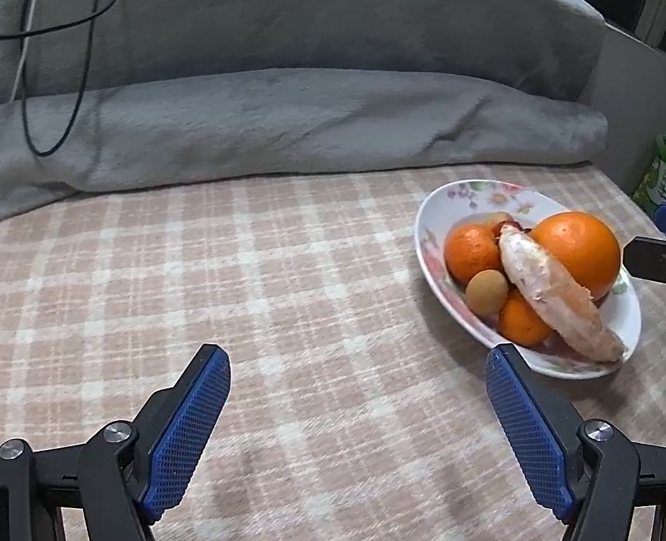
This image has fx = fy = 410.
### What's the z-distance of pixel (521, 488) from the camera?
171 millimetres

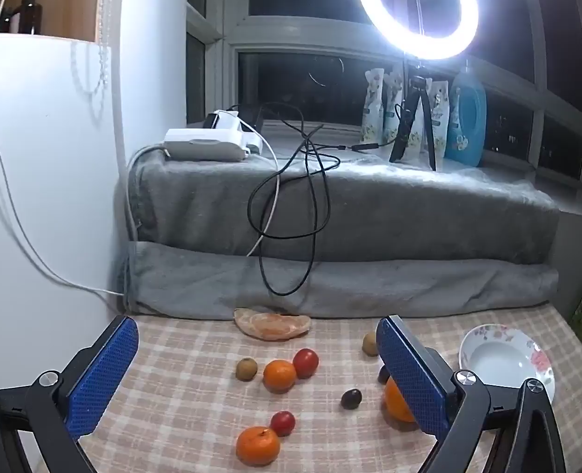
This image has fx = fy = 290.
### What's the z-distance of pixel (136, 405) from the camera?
244 millimetres

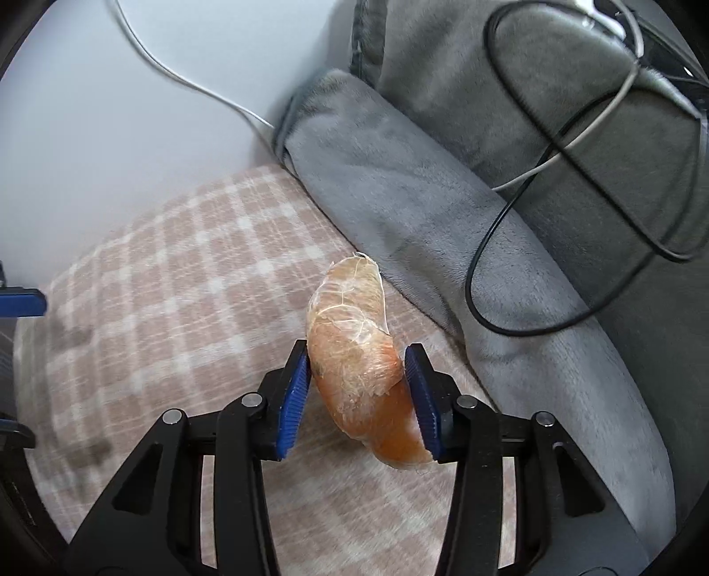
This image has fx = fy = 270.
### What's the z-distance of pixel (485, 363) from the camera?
143 millimetres

